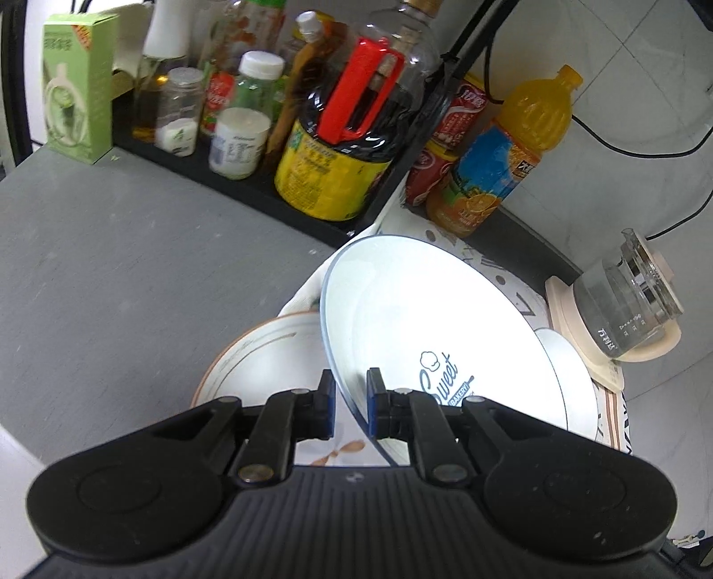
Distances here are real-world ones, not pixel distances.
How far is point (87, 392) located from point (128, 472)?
18.1 centimetres

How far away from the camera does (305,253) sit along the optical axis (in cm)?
31.3

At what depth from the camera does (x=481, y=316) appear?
0.766ft

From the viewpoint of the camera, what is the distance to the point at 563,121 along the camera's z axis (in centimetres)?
27.8

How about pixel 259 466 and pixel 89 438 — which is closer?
pixel 259 466

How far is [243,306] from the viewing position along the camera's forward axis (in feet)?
0.84

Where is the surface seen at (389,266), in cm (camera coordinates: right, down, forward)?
(2.4, -1.9, 21.6)

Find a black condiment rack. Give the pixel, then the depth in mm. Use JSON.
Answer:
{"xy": [222, 187], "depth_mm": 302}

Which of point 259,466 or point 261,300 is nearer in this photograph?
point 259,466

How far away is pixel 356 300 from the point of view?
0.20m

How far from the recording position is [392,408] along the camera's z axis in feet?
0.35

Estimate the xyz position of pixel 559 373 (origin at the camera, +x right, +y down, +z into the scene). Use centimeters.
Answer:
(27.5, 10.4, 37.1)

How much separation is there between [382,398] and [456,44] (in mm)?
396

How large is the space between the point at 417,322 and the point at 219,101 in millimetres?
285

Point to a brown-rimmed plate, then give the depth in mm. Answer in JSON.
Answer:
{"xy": [267, 351], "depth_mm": 216}

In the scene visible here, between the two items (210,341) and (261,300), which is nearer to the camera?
(210,341)

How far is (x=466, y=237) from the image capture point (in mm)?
438

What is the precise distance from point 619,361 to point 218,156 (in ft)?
2.30

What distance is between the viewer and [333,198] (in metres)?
0.29
